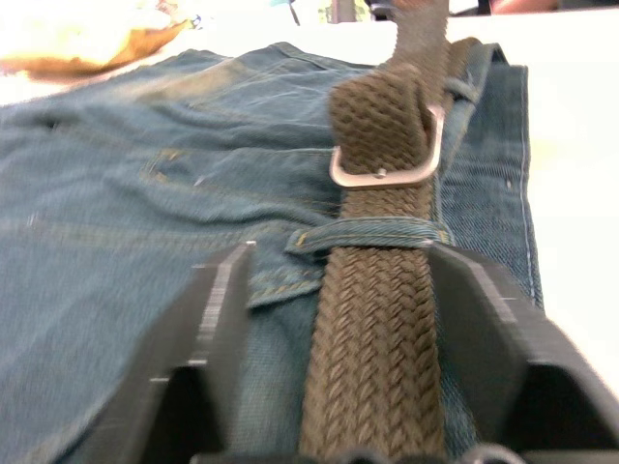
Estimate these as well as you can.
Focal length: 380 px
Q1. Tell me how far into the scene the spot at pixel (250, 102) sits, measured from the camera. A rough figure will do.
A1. Approx. 0.28 meters

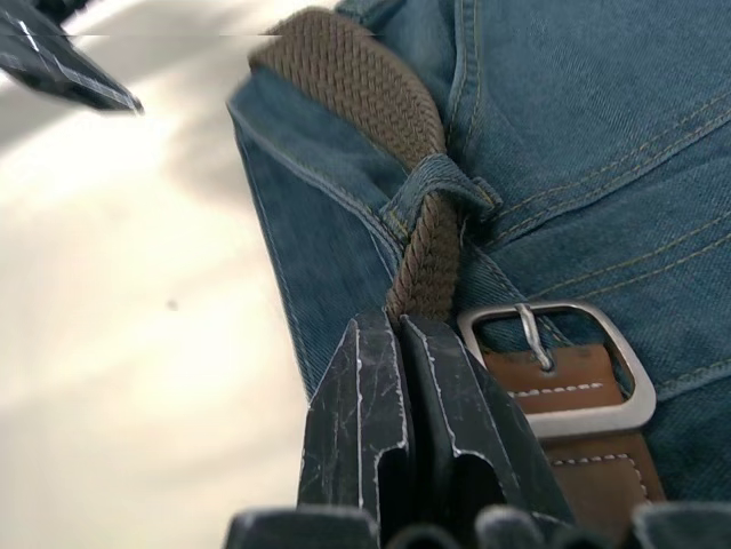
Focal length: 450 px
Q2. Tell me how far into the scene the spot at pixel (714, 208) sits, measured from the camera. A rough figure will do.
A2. Approx. 0.13 meters

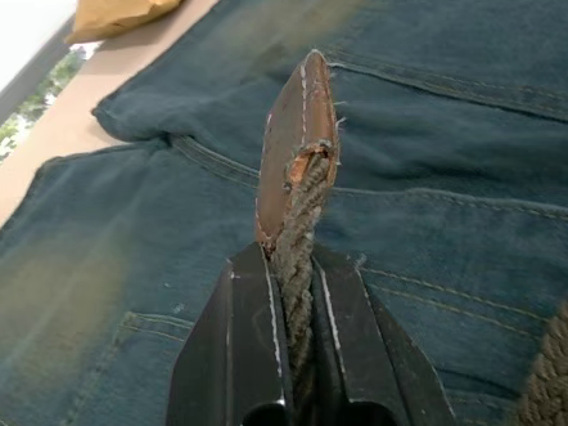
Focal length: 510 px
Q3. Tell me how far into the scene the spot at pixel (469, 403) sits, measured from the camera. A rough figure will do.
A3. Approx. 0.14 meters

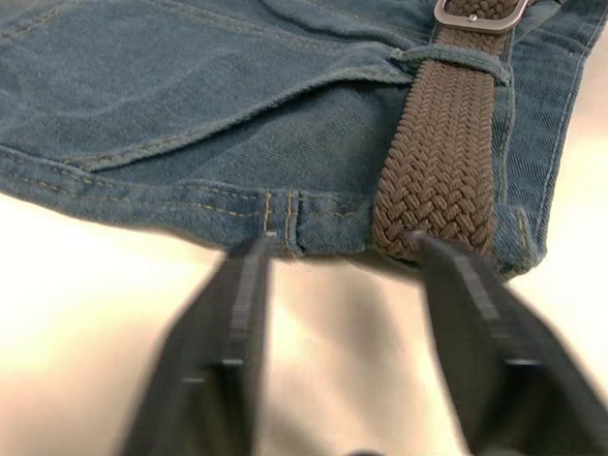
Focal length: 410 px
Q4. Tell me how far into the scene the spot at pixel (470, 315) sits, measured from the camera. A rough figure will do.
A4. Approx. 0.07 meters

